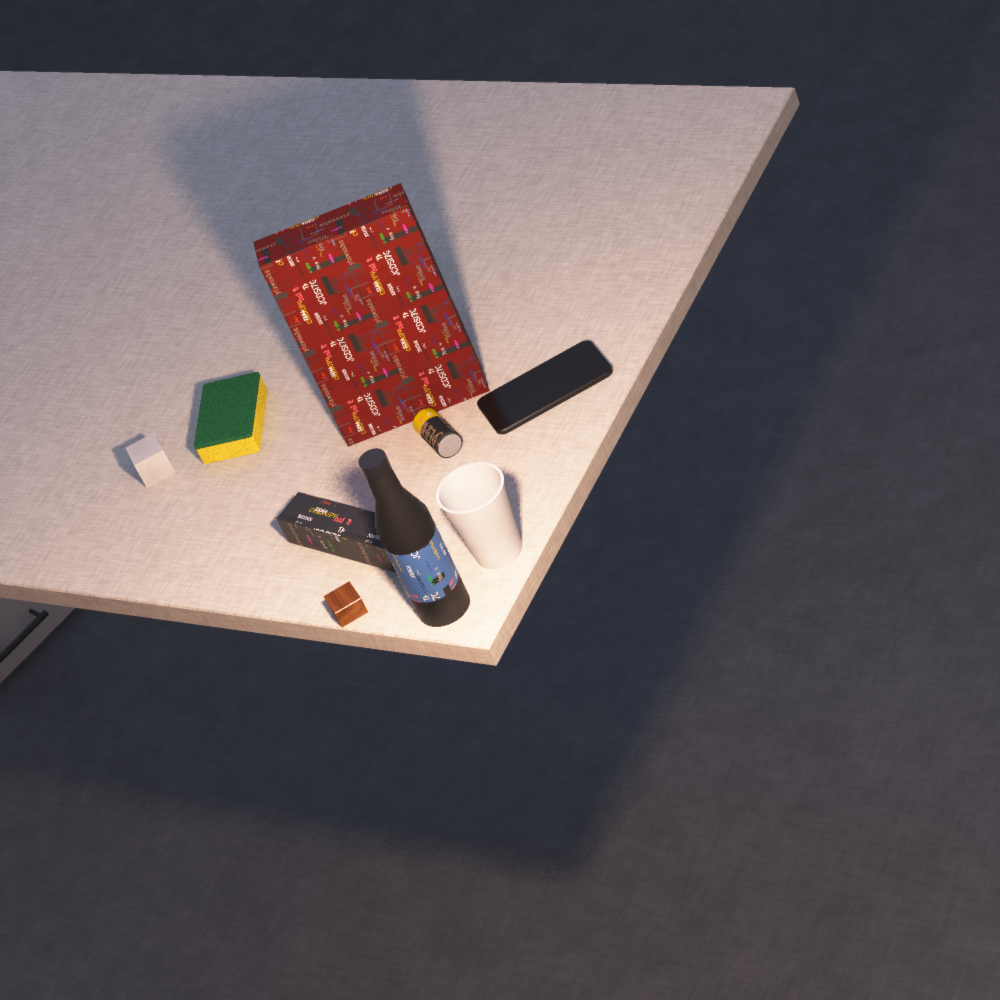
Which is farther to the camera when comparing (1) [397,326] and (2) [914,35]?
(2) [914,35]

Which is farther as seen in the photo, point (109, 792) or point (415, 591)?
point (109, 792)

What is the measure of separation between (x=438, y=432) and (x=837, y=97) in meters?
1.92

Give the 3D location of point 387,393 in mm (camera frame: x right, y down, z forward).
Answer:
(-130, -123, 3408)

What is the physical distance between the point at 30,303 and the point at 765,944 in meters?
1.28

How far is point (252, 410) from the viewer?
11.487ft

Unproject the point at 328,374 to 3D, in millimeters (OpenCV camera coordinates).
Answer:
(-197, -144, 3374)

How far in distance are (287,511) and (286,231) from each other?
1.038 feet

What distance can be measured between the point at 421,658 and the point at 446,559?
1289 mm

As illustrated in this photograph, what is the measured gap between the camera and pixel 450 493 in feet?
10.51

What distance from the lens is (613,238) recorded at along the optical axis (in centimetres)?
356.5

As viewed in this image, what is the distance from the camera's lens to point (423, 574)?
3129 mm

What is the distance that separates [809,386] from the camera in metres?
4.57

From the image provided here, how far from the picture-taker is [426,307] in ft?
10.96

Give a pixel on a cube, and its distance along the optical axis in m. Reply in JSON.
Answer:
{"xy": [150, 460], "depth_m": 3.493}

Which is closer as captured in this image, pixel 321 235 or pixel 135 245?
pixel 321 235

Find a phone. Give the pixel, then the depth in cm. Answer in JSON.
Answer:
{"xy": [544, 387], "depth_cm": 339.7}

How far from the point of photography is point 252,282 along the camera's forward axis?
373.8cm

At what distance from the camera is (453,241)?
3.66 meters
